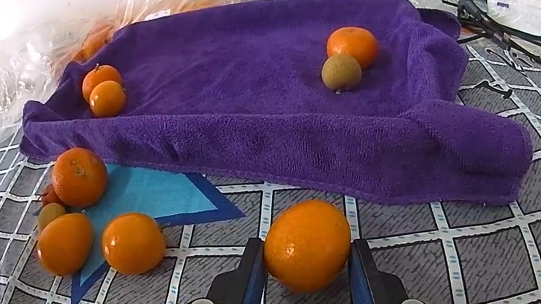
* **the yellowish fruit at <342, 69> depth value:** 20 centimetres.
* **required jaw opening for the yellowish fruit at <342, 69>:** 3 centimetres.
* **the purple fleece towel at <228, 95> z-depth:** 23 centimetres.
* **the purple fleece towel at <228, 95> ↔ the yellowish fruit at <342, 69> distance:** 9 centimetres.
